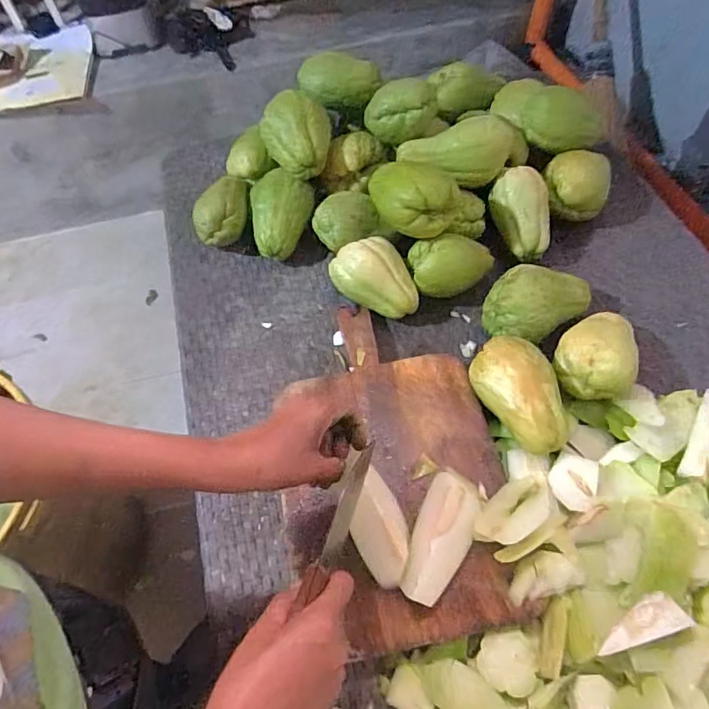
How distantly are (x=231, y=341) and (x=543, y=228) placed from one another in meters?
0.435

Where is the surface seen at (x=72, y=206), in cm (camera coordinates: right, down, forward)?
(-97.7, -51.2, 172.8)

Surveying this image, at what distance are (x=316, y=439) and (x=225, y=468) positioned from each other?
2.96 inches

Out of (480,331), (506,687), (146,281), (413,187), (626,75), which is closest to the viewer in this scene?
(506,687)

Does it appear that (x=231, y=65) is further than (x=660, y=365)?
Yes

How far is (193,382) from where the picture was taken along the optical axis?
63.8 centimetres

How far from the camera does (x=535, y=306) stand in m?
0.578

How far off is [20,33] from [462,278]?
1811mm

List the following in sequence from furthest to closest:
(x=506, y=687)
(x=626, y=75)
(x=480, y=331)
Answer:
(x=626, y=75), (x=480, y=331), (x=506, y=687)

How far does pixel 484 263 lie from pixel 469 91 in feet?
1.109

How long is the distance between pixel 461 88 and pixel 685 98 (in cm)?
101.1

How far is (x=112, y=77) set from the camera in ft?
5.080

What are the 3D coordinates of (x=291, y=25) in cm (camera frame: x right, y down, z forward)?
(-20.3, -105.8, 160.6)

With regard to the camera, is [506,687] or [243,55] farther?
[243,55]

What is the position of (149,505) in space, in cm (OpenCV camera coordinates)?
(-52.5, 38.8, 128.1)

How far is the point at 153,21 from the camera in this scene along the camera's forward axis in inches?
61.89

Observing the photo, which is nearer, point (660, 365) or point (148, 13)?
point (660, 365)

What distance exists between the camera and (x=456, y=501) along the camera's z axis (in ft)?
1.580

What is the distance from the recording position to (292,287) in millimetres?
709

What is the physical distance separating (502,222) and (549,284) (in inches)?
5.51

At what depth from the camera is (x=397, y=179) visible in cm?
61.0

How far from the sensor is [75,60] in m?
1.510

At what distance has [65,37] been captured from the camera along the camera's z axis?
156.6cm
